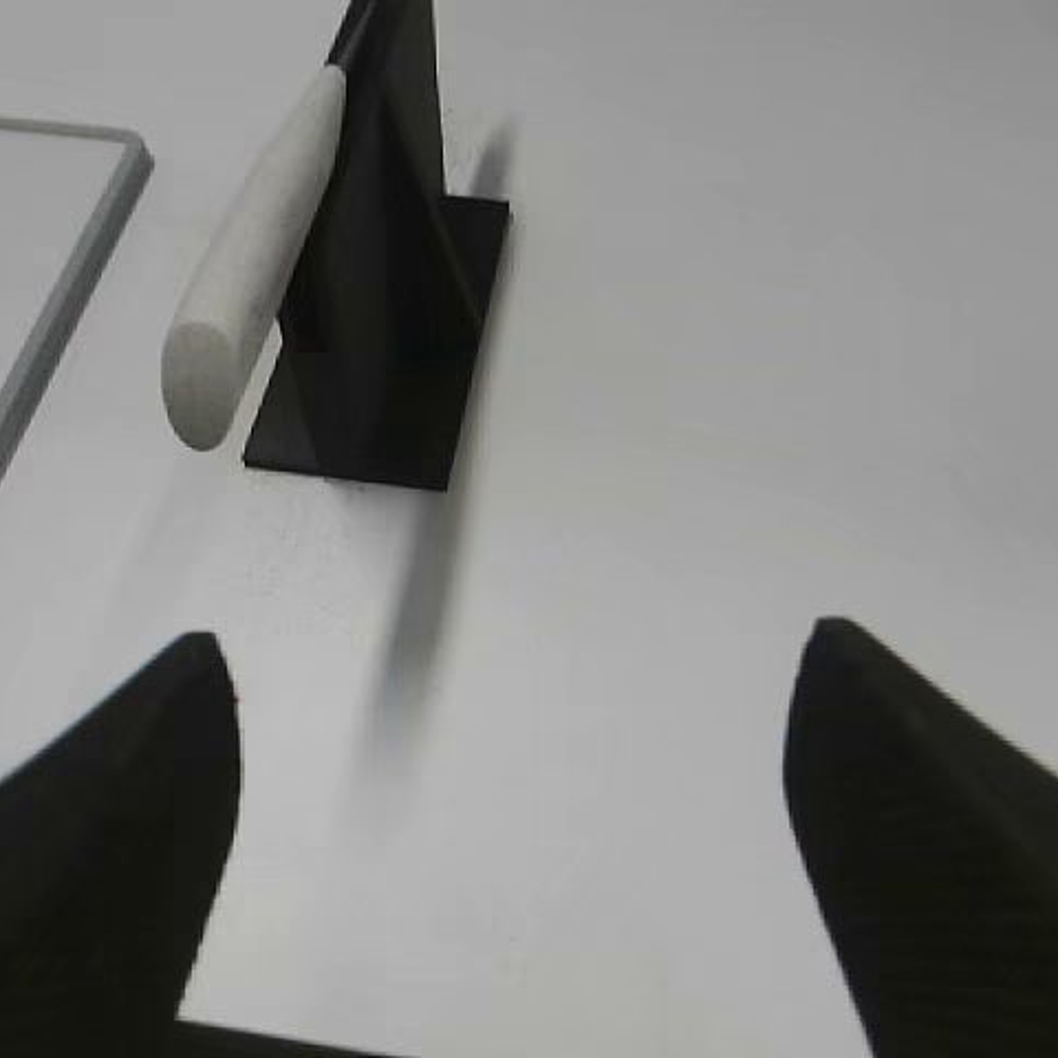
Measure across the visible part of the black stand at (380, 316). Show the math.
Physical span ≈ 16.9 cm
Edge pixels: (345, 477), (436, 64)
Span in pixels = √((436 − 345)² + (477 − 64)²) = 423 px
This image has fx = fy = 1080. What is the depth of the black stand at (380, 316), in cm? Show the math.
Distance from the camera = focal length × physical span ÷ span in pixels = 1080 × 16.9 ÷ 423 = 43.1 cm
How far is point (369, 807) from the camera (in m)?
0.342
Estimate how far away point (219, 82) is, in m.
0.537
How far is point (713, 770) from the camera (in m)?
0.350
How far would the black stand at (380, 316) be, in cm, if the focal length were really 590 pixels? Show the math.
Distance from the camera = focal length × physical span ÷ span in pixels = 590 × 16.9 ÷ 423 = 23.6 cm
